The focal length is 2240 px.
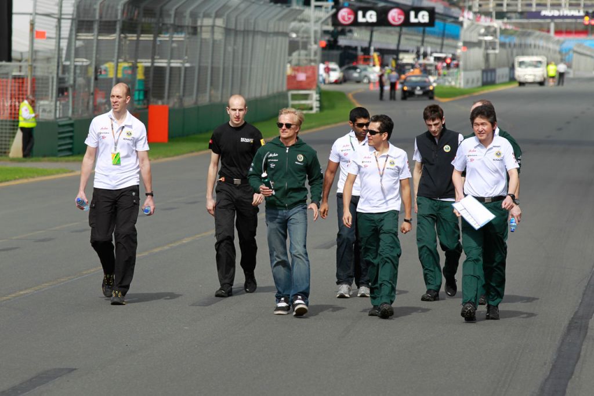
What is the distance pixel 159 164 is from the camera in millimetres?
49344

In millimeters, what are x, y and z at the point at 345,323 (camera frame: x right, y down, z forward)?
(363, 944, 16781)

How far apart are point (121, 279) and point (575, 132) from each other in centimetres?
5311

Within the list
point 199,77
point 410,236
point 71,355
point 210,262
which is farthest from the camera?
point 199,77

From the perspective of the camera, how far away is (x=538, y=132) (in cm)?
7044

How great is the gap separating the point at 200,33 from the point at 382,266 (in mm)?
53961

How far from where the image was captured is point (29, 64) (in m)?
50.5

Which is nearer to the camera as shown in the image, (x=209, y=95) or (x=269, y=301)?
(x=269, y=301)

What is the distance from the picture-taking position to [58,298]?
18812 mm

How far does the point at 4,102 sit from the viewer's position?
51.5 meters

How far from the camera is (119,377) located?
1327 cm

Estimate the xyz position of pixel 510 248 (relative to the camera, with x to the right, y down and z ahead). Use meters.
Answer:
(2.41, 0.57, 25.33)

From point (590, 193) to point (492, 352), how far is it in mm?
23363

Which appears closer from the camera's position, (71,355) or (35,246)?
(71,355)

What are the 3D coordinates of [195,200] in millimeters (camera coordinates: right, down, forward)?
(-1596, 45, 35062)

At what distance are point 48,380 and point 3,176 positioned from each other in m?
29.4

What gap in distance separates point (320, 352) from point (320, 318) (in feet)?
8.03

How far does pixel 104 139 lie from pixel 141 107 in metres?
45.4

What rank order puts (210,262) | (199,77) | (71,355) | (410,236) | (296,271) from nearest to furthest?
(71,355) < (296,271) < (210,262) < (410,236) < (199,77)

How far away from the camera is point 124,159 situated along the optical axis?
60.5ft

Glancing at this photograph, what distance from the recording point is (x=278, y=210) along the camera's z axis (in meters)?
17.4

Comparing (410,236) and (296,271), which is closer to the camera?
(296,271)

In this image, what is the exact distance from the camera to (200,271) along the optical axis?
21812 millimetres
